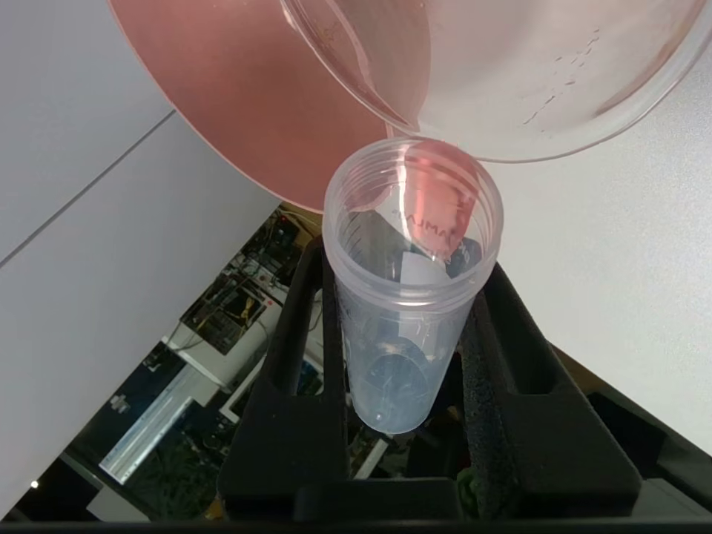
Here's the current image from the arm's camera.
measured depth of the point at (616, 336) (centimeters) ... 31
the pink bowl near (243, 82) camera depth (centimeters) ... 26
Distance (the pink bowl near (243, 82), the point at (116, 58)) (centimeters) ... 12
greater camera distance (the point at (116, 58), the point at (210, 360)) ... point at (210, 360)
